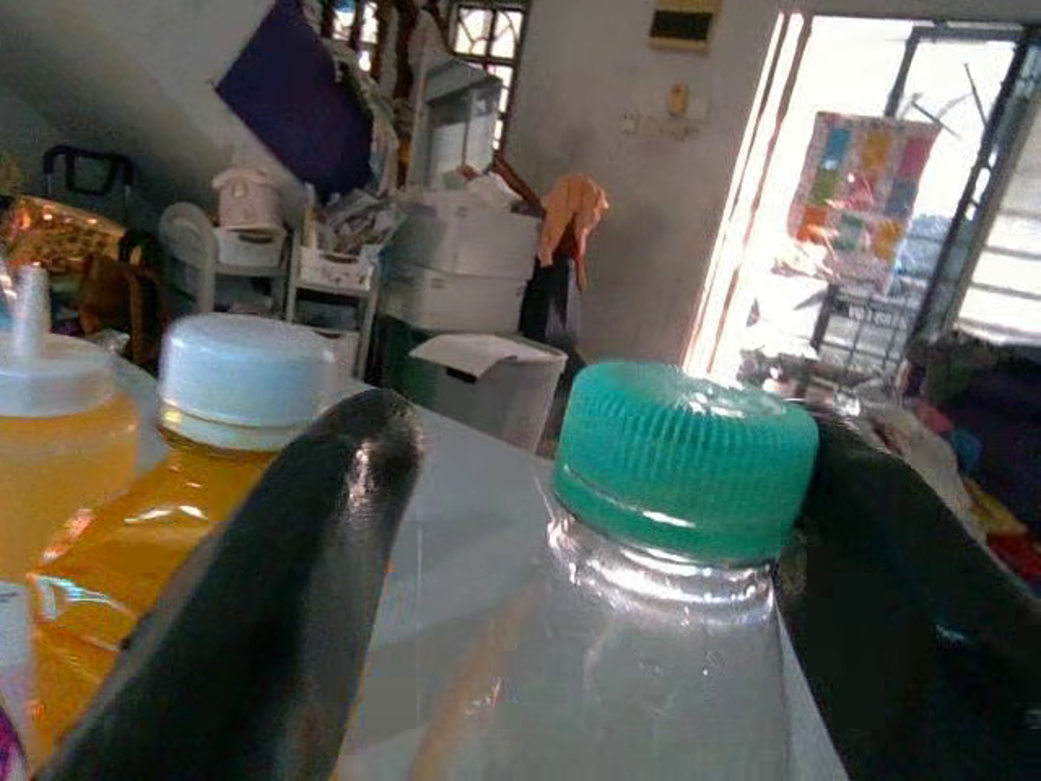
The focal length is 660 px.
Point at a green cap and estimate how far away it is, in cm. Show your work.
Position in the image: (677, 462)
Edge pixels: (563, 429), (804, 496)
Size in the image = sqrt((804 - 563)**2 + (496 - 429)**2) = 250 px
Actual size ~ 3.0 cm
Depth = focal length * actual size / size in the image = 660 * 3.0 / 250 = 7.9 cm
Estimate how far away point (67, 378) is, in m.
0.177
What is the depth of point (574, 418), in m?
0.086
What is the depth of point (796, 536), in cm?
8.2
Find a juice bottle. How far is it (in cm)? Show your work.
Position in the image: (244, 381)
Edge pixels: (35, 636), (282, 324)
Size in the image = sqrt((282 - 35)**2 + (636 - 324)**2) = 398 px
Actual size ~ 7.2 cm
Depth = focal length * actual size / size in the image = 660 * 7.2 / 398 = 11.9 cm
